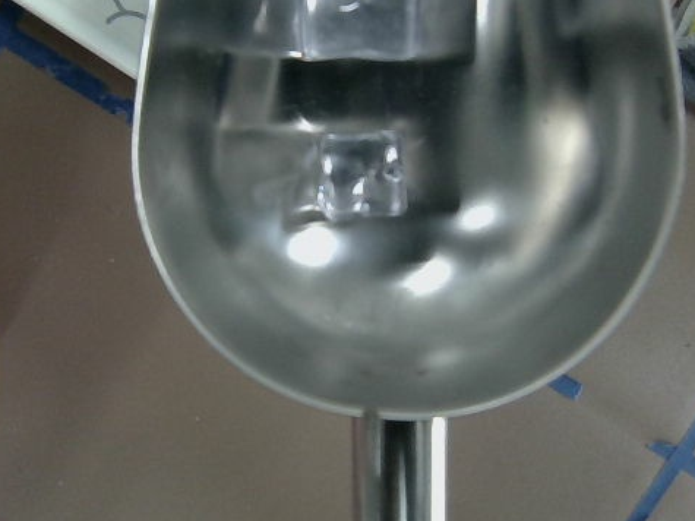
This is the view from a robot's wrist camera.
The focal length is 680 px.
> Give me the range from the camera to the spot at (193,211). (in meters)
0.140 m
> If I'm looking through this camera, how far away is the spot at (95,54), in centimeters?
28.9 cm
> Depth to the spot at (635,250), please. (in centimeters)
13.3 cm
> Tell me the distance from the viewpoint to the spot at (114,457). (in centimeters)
32.0 cm
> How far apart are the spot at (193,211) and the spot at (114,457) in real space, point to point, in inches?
8.7 in
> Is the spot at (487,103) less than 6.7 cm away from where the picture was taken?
no
